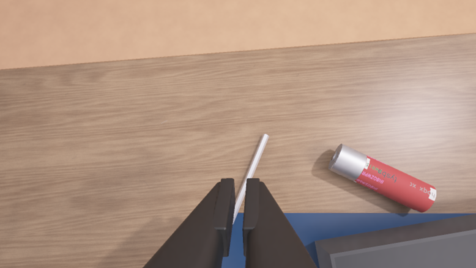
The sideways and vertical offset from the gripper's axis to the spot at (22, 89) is 17.9 centimeters left and 2.5 centimeters up.
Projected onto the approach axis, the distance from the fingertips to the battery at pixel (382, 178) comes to 4.5 centimeters.
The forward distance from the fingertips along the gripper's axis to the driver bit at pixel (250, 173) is 6.0 centimeters.
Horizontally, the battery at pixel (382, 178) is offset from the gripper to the right.
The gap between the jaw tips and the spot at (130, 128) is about 12.5 centimeters.
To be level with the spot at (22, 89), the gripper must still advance 10.3 centimeters.
